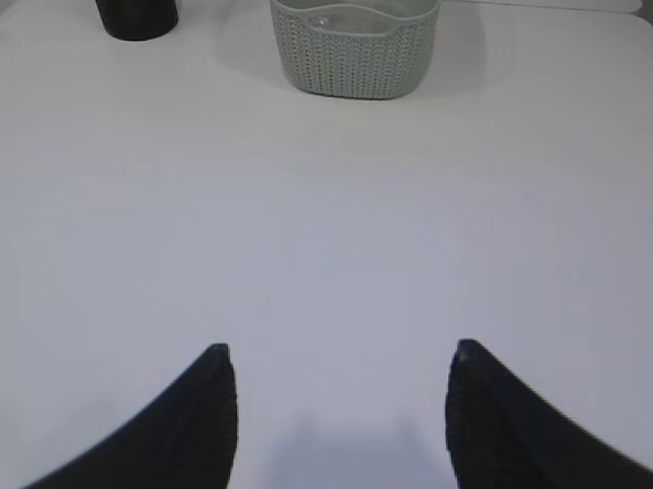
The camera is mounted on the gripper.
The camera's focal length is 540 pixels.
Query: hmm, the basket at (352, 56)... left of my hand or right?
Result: Right.
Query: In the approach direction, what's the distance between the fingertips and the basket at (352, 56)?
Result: About 0.403 meters.
